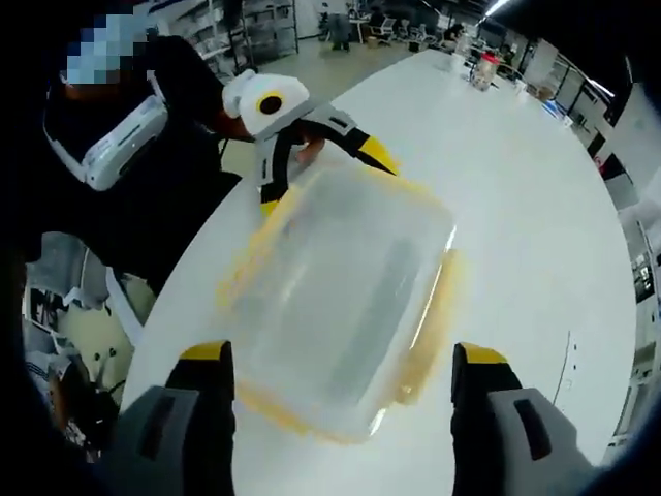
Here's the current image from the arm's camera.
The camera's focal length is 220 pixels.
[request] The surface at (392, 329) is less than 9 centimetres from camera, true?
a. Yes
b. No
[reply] b
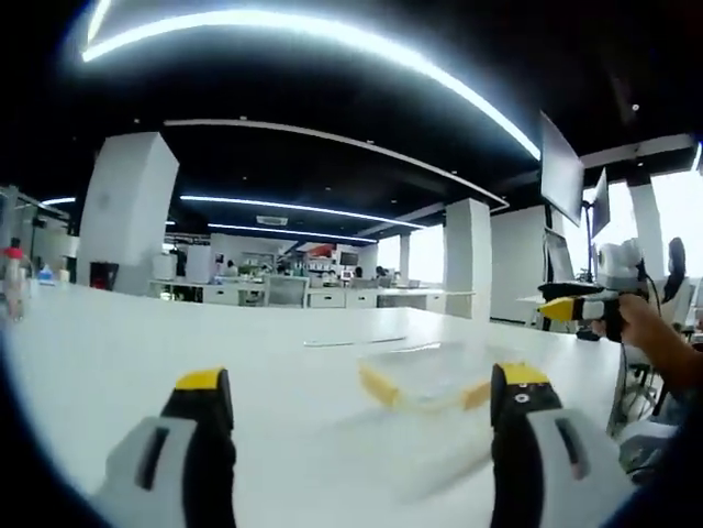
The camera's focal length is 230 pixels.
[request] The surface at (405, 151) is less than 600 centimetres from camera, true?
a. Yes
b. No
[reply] a
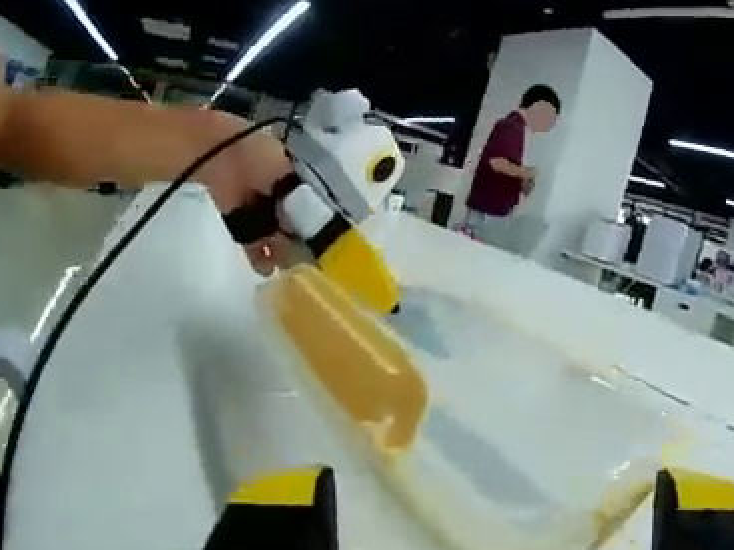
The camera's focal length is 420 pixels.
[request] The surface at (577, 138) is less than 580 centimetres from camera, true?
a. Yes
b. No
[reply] a
